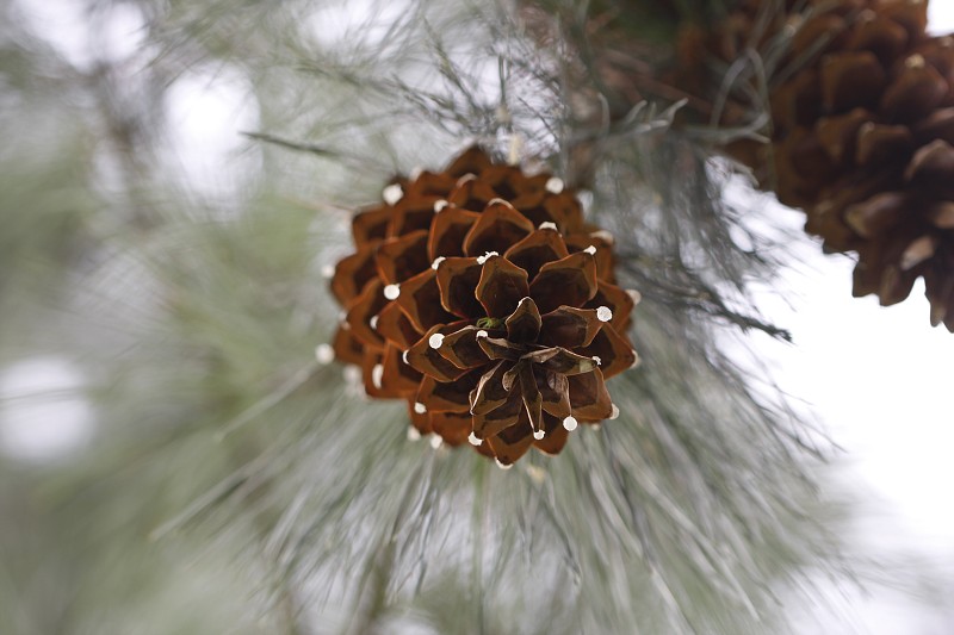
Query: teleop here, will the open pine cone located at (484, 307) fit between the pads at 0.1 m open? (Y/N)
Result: Y
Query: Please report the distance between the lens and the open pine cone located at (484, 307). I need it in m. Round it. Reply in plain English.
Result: 0.27 m from the camera.
